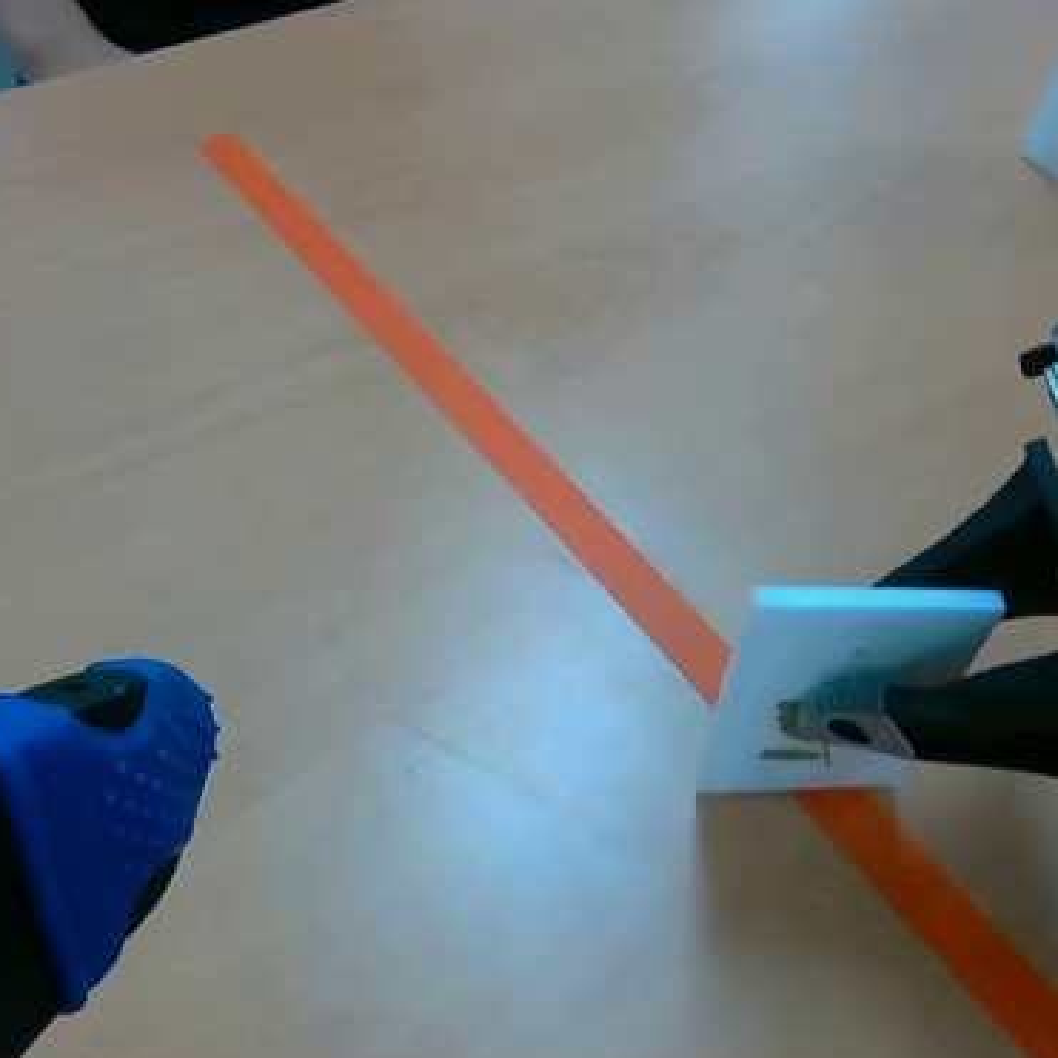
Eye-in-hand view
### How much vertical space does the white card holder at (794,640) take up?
Its top is 93 mm up.

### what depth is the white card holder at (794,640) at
About 266 mm.

